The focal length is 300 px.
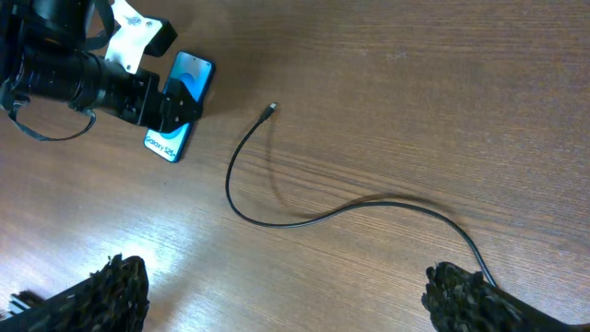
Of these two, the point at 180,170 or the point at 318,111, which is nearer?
the point at 318,111

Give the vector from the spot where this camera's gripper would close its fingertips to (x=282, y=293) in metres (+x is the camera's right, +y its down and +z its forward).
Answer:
(-0.012, 0.126, 0.278)

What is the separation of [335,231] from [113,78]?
300 mm

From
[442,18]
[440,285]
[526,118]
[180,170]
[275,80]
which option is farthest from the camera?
[180,170]

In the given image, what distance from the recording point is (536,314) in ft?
0.201

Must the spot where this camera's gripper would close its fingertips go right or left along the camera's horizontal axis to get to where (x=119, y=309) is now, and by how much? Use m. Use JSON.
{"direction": "left", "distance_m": 0.047}

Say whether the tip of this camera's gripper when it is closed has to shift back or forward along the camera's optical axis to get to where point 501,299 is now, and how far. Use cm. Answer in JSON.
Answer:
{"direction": "back", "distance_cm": 2.7}

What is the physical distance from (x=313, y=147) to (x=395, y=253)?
0.502 feet

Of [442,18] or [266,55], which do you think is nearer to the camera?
[442,18]

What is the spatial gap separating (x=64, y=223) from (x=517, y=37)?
725mm

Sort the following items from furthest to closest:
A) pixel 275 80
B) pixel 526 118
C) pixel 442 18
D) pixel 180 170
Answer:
pixel 180 170 > pixel 275 80 > pixel 442 18 > pixel 526 118

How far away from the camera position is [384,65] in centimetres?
34.4

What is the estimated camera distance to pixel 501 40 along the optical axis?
30.2cm

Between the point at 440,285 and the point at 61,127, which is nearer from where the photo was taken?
the point at 440,285

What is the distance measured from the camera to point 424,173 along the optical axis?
320mm

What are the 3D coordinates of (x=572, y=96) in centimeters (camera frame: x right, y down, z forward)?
(26.2, -6.4, 27.7)

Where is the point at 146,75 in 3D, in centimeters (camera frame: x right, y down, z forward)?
(-17.0, -10.5, 34.6)

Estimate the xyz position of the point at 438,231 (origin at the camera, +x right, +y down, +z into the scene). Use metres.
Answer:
(0.153, 0.070, 0.311)

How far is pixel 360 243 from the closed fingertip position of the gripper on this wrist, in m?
0.264

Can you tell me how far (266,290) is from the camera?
38.0 centimetres

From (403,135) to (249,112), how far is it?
20.1 cm

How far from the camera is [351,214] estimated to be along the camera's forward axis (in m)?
0.347

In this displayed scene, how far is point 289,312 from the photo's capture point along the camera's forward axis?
36.7cm

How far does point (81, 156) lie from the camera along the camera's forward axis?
536 mm

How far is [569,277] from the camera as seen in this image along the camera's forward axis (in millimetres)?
269

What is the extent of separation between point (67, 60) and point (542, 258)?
0.483 metres

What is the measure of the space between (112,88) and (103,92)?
1.2cm
